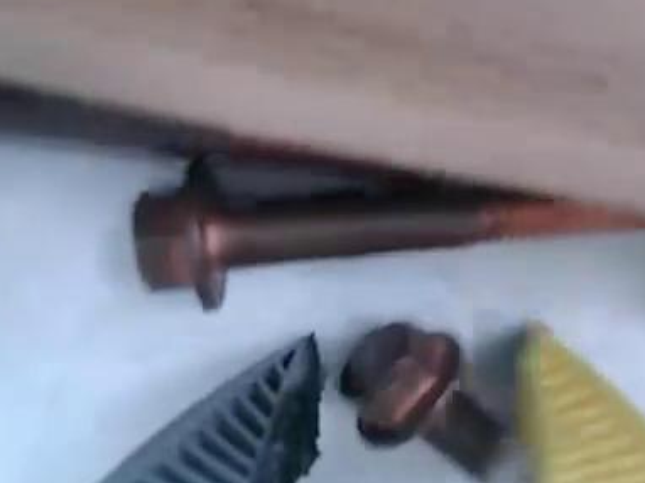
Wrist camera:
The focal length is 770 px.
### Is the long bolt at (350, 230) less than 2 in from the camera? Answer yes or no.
No.

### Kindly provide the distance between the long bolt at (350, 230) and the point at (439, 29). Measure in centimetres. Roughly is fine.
Roughly 3 cm in a straight line.

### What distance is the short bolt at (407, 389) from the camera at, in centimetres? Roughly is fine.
Approximately 11 cm.

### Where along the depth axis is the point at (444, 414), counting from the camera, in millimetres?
Maybe 118 mm.

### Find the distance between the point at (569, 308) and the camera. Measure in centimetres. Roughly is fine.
That's 12 cm.

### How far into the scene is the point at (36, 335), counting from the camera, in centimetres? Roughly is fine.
That's 12 cm.

